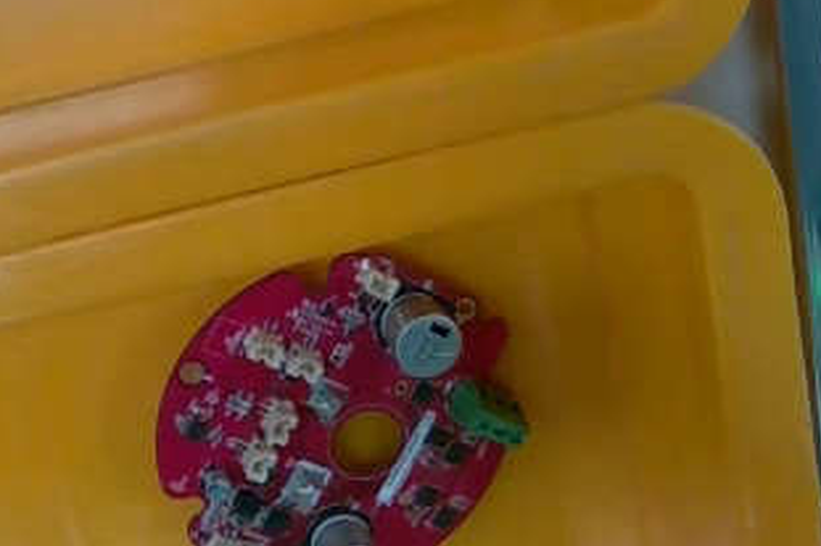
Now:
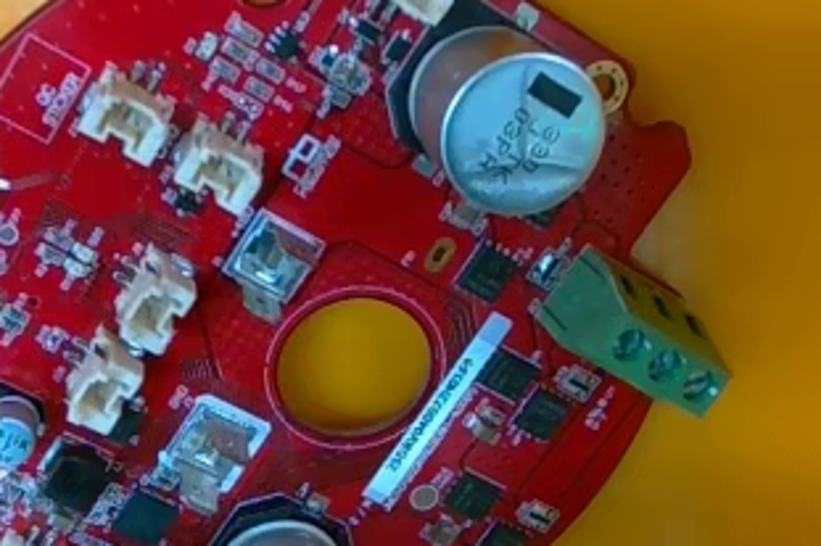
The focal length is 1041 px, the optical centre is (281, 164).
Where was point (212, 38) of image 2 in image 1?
[296, 309]
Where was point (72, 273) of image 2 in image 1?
[241, 413]
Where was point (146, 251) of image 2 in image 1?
[273, 400]
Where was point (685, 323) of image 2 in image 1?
[511, 408]
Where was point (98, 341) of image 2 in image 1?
[255, 442]
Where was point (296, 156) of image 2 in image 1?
[335, 353]
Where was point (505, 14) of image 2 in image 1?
[419, 285]
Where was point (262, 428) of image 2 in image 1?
[328, 473]
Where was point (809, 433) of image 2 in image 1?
[583, 451]
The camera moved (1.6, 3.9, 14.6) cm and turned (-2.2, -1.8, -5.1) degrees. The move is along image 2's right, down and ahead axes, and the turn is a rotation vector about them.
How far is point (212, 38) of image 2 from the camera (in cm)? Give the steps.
Match in image 1: (296, 309)
Lens distortion: small
Corrected for the turn = (296, 309) rotated by (2.2, 1.8, 5.1) degrees = (317, 271)
Shift in y = 271 - 38 = 233 px
Pixels from centre = 271 - 164 = 107 px
Depth = (focal length × move down - pixels from centre × move ahead) / shift = (1041 × 3.9 - 107 × 14.6) / 233 = (4059.9 - 1562.2) / 233 = 2497.7 / 233 = 10.7 cm
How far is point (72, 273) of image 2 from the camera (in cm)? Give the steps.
Match in image 1: (241, 413)
Lens distortion: small
Corrected for the turn = (241, 413) rotated by (2.2, 1.8, 5.1) degrees = (254, 368)
Shift in x = 254 - 72 = 182 px
Pixels from centre = 254 - 281 = -27 px
Depth = (focal length × move right - pixels from centre × move ahead) / shift = (1041 × 1.6 - (-27) × 14.6) / 182 = (1665.6 - (-394.2)) / 182 = 2059.8 / 182 = 11.3 cm
